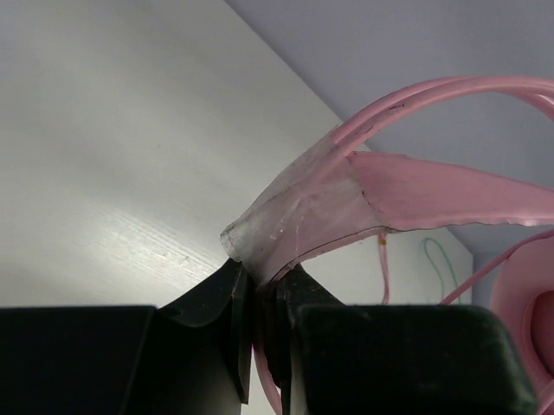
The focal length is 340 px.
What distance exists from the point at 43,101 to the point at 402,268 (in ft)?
2.023

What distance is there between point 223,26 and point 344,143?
0.443 m

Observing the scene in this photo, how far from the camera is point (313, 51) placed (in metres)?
0.516

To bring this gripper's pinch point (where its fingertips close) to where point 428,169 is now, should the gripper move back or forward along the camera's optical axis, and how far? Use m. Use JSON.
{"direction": "back", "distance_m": 0.039}

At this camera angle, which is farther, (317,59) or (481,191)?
(317,59)

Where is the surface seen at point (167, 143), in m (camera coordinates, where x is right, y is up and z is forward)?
(-0.129, 0.079, 0.390)

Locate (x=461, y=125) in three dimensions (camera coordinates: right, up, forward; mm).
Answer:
(304, 144, 560)

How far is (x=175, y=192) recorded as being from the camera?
386 mm

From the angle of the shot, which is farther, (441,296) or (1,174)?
(441,296)

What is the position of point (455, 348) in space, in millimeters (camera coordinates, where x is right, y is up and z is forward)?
(16, -13, 31)

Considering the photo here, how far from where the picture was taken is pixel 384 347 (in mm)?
31

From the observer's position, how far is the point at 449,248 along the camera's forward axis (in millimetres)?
815

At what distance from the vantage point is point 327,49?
506mm

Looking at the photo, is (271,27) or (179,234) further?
(271,27)

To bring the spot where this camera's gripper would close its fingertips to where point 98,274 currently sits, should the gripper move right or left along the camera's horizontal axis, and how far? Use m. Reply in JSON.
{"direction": "left", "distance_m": 0.167}

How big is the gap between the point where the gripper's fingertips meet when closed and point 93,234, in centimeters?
24.6

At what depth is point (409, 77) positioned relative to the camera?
0.507 meters

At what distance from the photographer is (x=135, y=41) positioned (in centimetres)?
38.5

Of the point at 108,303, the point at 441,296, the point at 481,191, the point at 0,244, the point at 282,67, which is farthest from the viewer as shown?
the point at 441,296

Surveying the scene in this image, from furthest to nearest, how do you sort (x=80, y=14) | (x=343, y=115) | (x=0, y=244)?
(x=343, y=115) > (x=80, y=14) > (x=0, y=244)

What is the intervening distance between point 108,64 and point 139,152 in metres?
0.100

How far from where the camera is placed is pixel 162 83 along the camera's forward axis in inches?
15.68

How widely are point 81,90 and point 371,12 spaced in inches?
14.31

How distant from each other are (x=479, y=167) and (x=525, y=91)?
1.897 ft

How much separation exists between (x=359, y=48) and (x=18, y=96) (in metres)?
0.421

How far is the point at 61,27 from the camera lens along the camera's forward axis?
33.6 centimetres

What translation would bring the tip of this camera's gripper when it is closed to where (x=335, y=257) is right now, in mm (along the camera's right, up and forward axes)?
(95, -56, 393)
